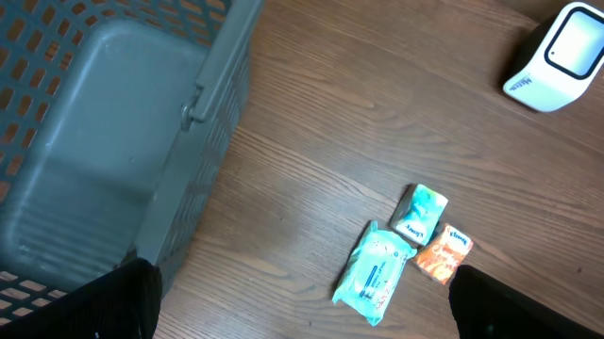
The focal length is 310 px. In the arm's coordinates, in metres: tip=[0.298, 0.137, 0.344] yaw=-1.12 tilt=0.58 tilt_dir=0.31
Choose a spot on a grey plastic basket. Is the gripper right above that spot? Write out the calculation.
Grey plastic basket: at (125, 70)
Going straight down, the gripper lands at: (280, 222)
Gap right in the image ≈ -0.221 m
Gap up in the image ≈ 0.209 m
Image right, in the arm's axes = (cos(yaw), sin(yaw)) = (cos(-1.12), sin(-1.12)) = (0.436, -0.900)
Image up, in the arm's axes = (-sin(yaw), cos(yaw)) = (0.900, 0.436)
Move = gap right × image right + gap up × image up = -0.221 × (0.436, -0.900) + 0.209 × (0.900, 0.436) = (0.092, 0.290) m
Goal = tip + move = (0.298, 0.137) + (0.092, 0.290) = (0.390, 0.427) m
Length of the move = √(0.092² + 0.290²) = 0.304 m
Lined up (within 0.02 m)? 0.304 ≥ 0.02, so no
